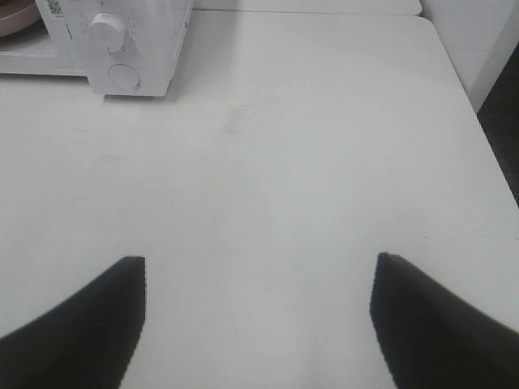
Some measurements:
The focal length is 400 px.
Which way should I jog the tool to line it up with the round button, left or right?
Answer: left
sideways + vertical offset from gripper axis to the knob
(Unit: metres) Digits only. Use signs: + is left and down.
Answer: 0.148, -0.071
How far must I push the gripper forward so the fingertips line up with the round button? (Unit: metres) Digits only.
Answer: 0.396
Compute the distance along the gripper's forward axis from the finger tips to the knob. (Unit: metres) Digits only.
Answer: 0.345
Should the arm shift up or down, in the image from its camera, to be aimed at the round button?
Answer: up
